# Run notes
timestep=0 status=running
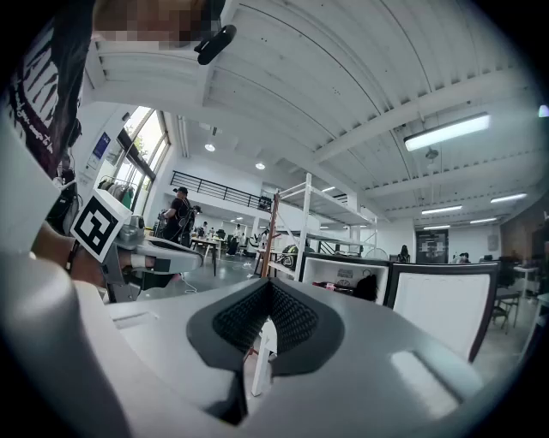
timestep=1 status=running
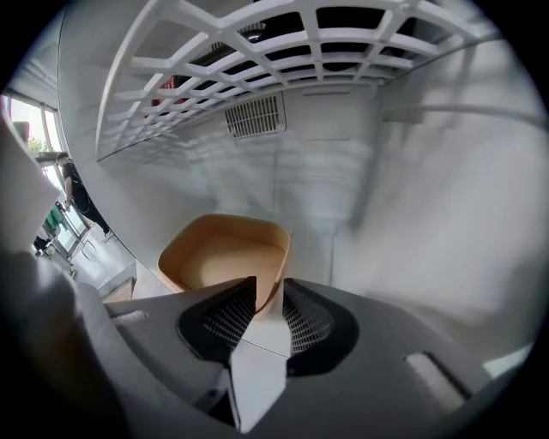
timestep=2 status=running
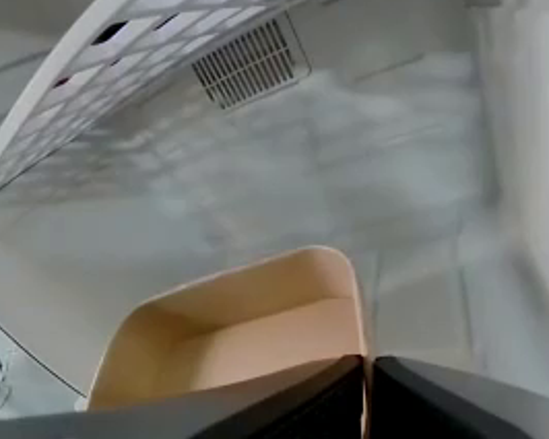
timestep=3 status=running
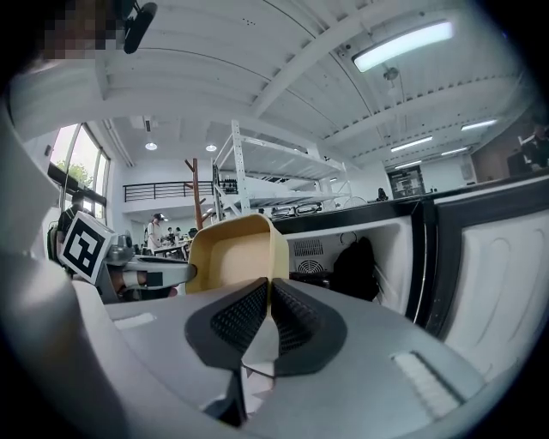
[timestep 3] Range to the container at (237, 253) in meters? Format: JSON {"answer_m": 0.17}
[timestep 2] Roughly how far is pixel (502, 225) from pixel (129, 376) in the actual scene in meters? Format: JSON {"answer_m": 0.27}
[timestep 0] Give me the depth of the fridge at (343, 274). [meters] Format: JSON {"answer_m": 0.67}
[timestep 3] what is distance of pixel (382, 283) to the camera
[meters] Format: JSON {"answer_m": 0.20}
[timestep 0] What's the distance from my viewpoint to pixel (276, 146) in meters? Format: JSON {"answer_m": 1.85}
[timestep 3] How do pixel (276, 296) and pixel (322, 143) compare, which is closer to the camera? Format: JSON {"answer": "pixel (276, 296)"}
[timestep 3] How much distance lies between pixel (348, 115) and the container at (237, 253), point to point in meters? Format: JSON {"answer_m": 2.94}
